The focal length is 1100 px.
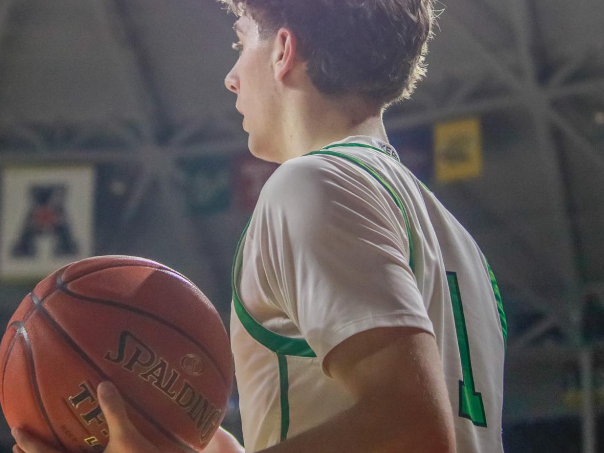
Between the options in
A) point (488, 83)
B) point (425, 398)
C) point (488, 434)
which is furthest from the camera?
point (488, 83)

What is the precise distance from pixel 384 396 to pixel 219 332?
1.98 feet

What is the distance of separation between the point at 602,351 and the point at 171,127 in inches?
219

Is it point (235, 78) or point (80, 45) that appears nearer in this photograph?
point (235, 78)

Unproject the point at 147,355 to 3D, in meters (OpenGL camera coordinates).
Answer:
(-0.25, -0.21, -1.77)

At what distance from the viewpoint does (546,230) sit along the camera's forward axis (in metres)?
11.9

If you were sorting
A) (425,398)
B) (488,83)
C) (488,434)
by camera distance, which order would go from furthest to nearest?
(488,83) > (488,434) > (425,398)

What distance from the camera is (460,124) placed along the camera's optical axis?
432 inches

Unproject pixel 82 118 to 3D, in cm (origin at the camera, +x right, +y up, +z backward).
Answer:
(-247, 121, -1228)

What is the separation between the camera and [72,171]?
12.2 m

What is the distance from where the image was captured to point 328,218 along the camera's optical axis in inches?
56.0

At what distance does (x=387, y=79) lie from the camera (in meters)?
1.75

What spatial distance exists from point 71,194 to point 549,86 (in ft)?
17.4

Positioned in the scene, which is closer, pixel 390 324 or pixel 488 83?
pixel 390 324

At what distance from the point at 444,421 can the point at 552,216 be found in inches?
415

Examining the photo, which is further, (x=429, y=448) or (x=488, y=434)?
(x=488, y=434)

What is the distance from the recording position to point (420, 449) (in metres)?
1.35

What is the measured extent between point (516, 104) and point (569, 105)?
2.05 feet

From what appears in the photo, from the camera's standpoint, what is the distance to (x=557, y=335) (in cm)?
1252

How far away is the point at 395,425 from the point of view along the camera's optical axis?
1.34 metres

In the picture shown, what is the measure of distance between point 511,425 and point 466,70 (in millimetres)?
4425

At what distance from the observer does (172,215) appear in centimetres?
1283

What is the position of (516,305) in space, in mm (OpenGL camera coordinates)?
(2374, -877, -12226)
